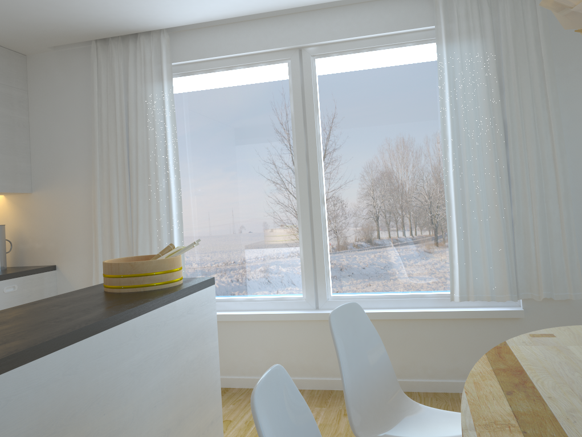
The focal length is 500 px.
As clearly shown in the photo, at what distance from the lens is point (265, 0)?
333 centimetres

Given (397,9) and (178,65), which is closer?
(397,9)

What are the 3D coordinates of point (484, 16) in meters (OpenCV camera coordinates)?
(1.27, -1.33, 3.24)

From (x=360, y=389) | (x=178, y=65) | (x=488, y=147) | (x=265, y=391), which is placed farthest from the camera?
(x=178, y=65)

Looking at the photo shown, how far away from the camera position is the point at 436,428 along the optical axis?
1.90m

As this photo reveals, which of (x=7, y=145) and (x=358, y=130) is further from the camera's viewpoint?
(x=7, y=145)

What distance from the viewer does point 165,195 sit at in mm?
3827

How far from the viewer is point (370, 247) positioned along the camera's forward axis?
3616 millimetres

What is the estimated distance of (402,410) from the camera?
2.02 metres

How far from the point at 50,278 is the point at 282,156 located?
210 cm

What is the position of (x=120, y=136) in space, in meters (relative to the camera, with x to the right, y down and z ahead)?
(-1.32, -0.64, 3.88)

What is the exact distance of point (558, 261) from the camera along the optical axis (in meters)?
3.17

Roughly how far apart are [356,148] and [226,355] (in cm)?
180

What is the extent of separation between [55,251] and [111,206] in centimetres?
68

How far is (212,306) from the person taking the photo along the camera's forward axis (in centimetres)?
266

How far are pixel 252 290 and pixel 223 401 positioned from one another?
79cm

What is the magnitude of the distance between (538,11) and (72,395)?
3311mm

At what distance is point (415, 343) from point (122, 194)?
2.41 meters

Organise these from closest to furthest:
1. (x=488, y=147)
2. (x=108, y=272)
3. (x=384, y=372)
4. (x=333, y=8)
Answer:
(x=384, y=372) < (x=108, y=272) < (x=488, y=147) < (x=333, y=8)

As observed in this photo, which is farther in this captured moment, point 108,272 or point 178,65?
point 178,65

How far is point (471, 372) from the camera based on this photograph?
1.64 metres

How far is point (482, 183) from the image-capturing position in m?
3.24

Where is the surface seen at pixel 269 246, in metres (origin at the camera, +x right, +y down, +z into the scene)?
(-0.16, 0.20, 3.79)
